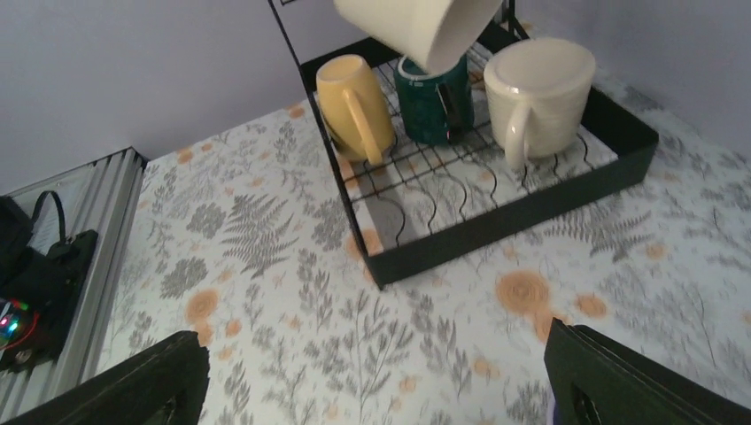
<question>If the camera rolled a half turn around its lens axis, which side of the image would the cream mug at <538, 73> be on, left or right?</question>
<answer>left</answer>
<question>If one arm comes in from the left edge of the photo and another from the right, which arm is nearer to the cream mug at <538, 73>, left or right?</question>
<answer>right</answer>
